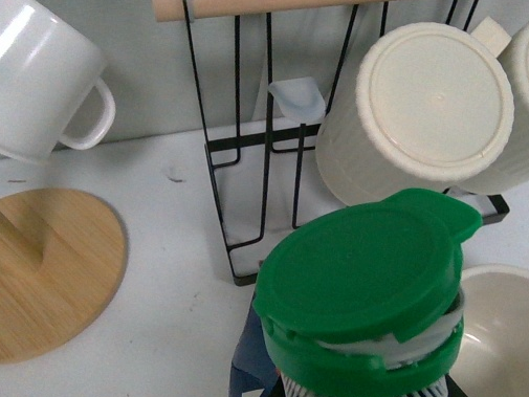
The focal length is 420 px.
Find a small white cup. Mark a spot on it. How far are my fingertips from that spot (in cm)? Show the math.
Where the fingertips would meet: at (339, 287), depth ≈ 10.2 cm
Small white cup: at (29, 78), depth ≈ 18.8 cm
Forward = object depth - fingertip depth = 18.8 - 10.2 = 8.6 cm
Right of the fingertips ≈ -13.3 cm
Down from the fingertips ≈ -7.6 cm
Total distance = √(forward² + right² + down²) = √(8.6² + (-13.3)² + (-7.6)²) = 17.6 cm
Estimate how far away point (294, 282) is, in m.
0.07
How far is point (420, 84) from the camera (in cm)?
18.2
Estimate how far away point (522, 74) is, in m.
0.19
